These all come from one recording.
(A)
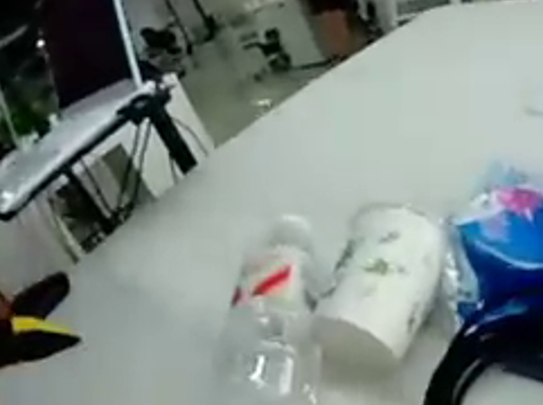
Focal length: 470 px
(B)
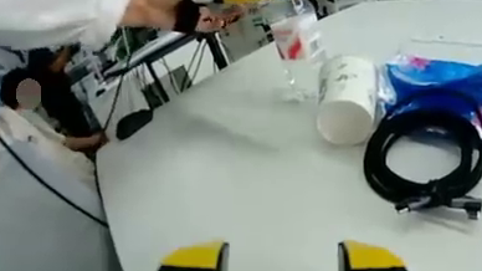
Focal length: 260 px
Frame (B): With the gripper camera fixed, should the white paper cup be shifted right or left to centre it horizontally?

left

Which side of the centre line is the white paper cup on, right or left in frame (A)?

right

